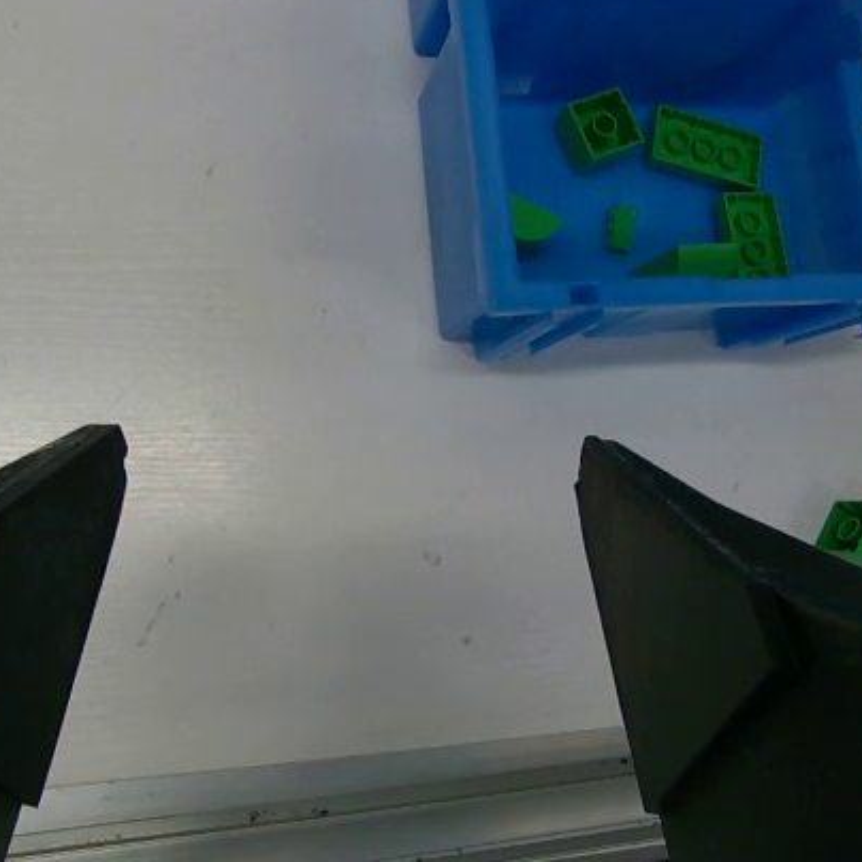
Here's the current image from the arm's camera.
Say how far the tool tip is from the green lego at x=694, y=146. Roughly is fine.
14 in
Tool tip moves 18 in along its heading. Still short of the small green brick at x=694, y=259 afterwards? Reply YES or NO.
NO
would 20 in of forward travel leave the gripper short of the blue bin at x=752, y=41
Reply YES or NO.
NO
How close are the fingertips to the tiny green brick at x=624, y=216, distance-wise? Roughly is fine.
13 in
